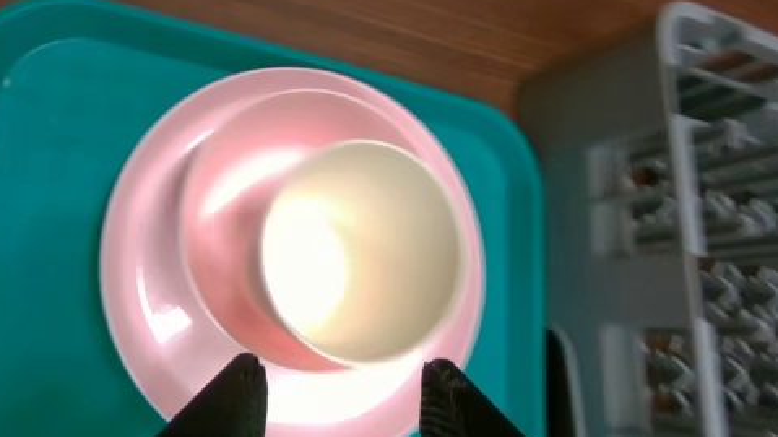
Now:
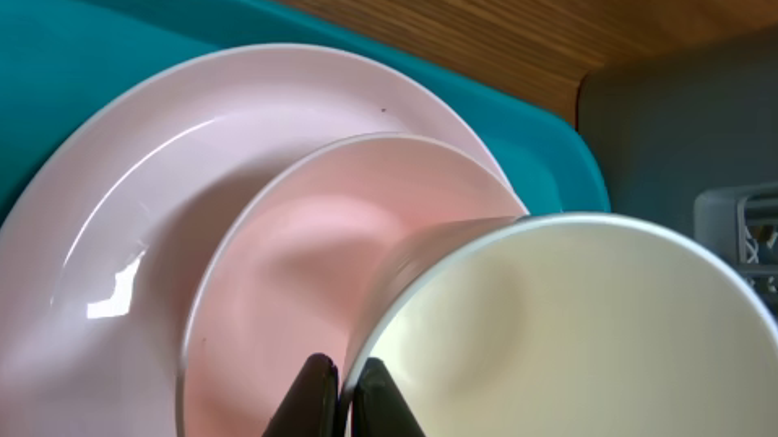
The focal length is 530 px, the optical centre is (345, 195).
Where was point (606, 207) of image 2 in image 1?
[536, 170]
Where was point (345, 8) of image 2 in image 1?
[324, 45]
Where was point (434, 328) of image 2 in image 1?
[372, 228]
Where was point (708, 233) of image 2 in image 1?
[601, 177]
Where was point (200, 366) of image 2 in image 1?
[234, 262]
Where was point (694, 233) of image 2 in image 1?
[592, 179]
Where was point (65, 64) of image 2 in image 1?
[149, 92]
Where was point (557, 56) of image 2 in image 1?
[497, 63]
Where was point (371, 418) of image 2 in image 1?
on the gripper
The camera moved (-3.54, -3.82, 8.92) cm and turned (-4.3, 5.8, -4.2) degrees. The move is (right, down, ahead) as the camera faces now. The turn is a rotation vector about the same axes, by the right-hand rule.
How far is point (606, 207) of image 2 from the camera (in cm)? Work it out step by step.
Match in image 1: (536, 170)
Lens distortion: small
Corrected for the turn = (536, 170) rotated by (4.3, -5.8, 4.2) degrees = (481, 143)
Disparity in x = 481 - 606 = -125 px
Pixels from centre = 481 - 345 = 136 px
Depth = (focal length * move right - pixels from centre * move ahead) / disparity = (530 * (-3.54) - 136 * 8.92) / (-125) = (-1876.2 - 1213.12) / (-125) = -3089.32 / (-125) = 24.7 cm
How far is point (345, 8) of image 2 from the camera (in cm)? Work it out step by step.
Match in image 1: (324, 45)
Lens distortion: small
Corrected for the turn = (324, 45) rotated by (4.3, -5.8, 4.2) degrees = (282, -4)
Disparity in x = 282 - 345 = -63 px
Pixels from centre = 282 - 345 = -63 px
Depth = (focal length * move right - pixels from centre * move ahead) / disparity = (530 * (-3.54) - (-63) * 8.92) / (-63) = (-1876.2 - (-561.96)) / (-63) = -1314.24 / (-63) = 20.9 cm
